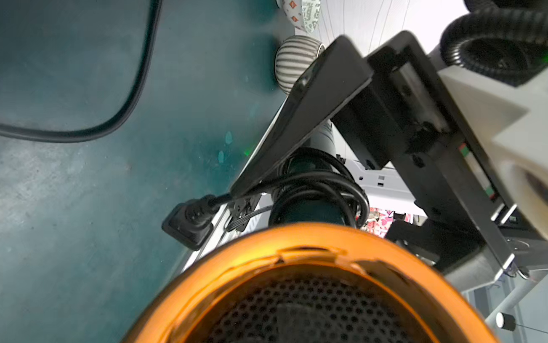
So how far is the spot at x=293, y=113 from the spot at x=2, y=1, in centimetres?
Approximately 16.7 cm

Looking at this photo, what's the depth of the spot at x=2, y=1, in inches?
Approximately 6.4 in

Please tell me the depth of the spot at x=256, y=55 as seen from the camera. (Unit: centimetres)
Approximately 42.6 cm

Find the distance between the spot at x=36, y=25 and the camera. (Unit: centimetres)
Approximately 17.7 cm

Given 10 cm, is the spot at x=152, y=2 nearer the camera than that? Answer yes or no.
No

